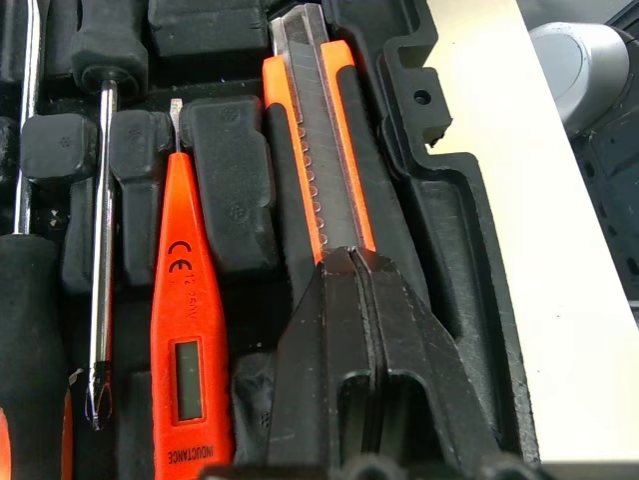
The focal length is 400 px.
As the crow flies, the slim orange small screwdriver at [185, 331] to the orange-black utility knife at [319, 150] is 59mm.
Relative to the camera, the orange-black utility knife at [319, 150] sits at a depth of 110mm.
The camera depth at the slim orange small screwdriver at [185, 331] is 93mm.
From where the picture was taken, pixel [512, 376] is about 88mm away.
The depth gap between pixel [244, 394] and the farther pixel [615, 55] is 193mm.
Measured from the camera, the closer of pixel [95, 448] and pixel [618, 385] is pixel [95, 448].
